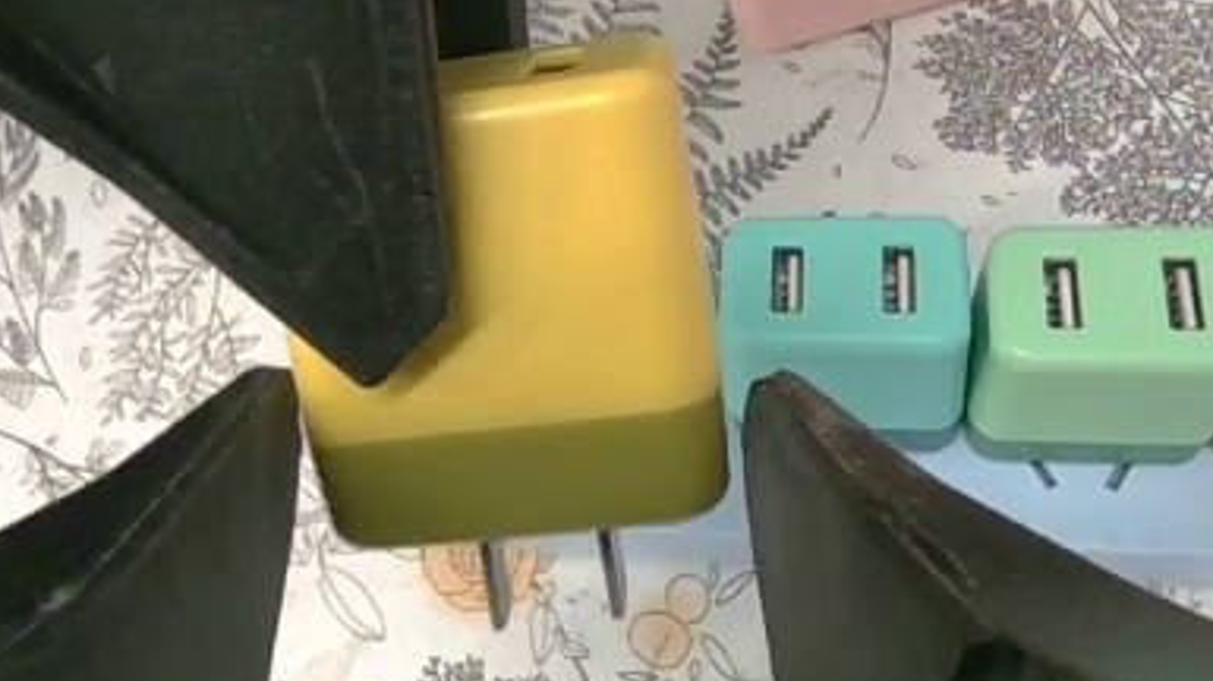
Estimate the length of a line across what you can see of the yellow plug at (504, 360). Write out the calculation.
Real size ~ 4.7 cm
Edges: (468, 61), (525, 534)
Size in pixels = sqrt((525 - 468)**2 + (534 - 61)**2) = 476 px
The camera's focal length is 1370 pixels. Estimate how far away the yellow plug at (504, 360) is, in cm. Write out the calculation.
Depth = focal length * real size / size in pixels = 1370 * 4.7 / 476 = 13.5 cm
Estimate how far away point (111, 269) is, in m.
0.346
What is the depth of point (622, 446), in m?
0.131
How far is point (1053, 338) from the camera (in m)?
0.212
